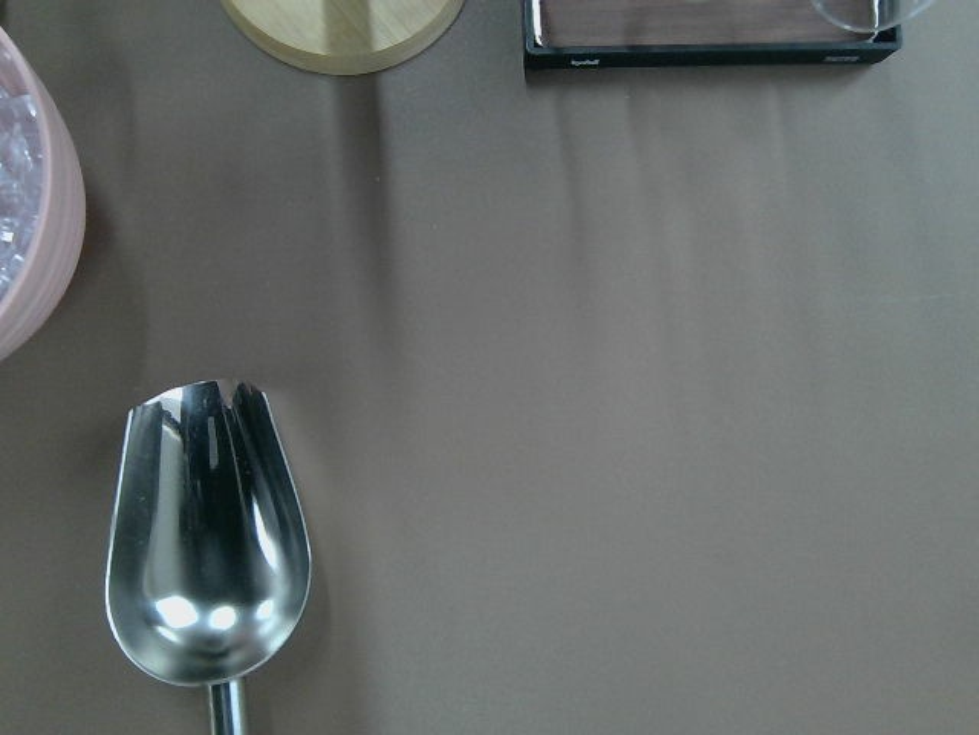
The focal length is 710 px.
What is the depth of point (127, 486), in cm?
34.8
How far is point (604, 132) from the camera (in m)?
0.401
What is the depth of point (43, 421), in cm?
37.5
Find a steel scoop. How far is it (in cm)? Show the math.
Position in the image: (208, 544)
Opposite edges: (196, 684), (229, 389)
Size in pixels = √((229 - 196)² + (684 - 389)²) = 297 px
Actual size ≈ 14.1 cm
Distance from the camera = focal length × actual size / size in pixels = 710 × 14.1 / 297 = 33.7 cm
